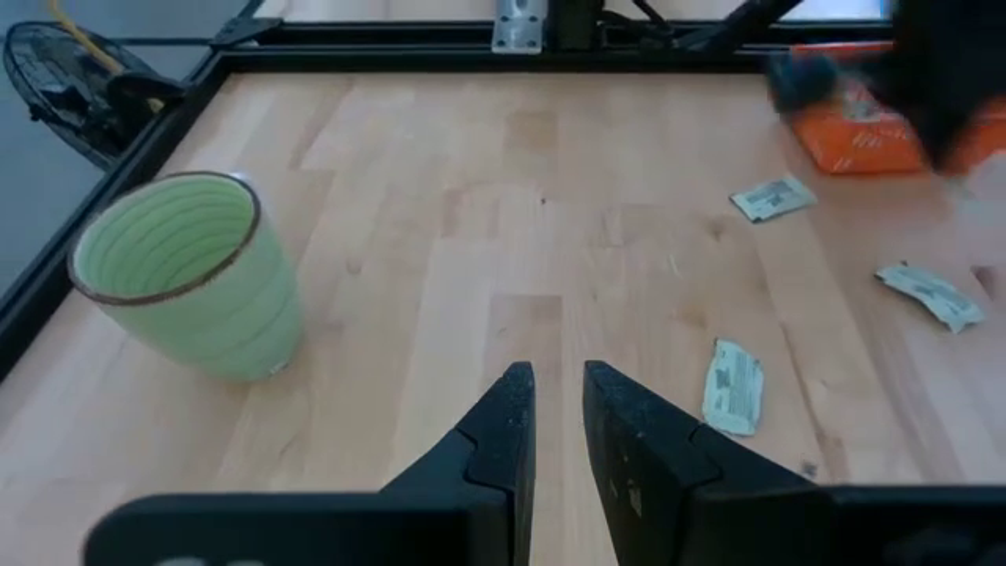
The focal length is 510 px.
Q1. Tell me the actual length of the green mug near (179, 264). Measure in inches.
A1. 4.4 in

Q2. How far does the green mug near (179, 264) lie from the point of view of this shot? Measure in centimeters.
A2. 28.9 cm

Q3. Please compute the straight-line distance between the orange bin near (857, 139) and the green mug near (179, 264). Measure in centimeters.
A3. 47.0 cm

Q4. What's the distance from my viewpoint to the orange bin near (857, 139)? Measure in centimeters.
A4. 37.9 cm

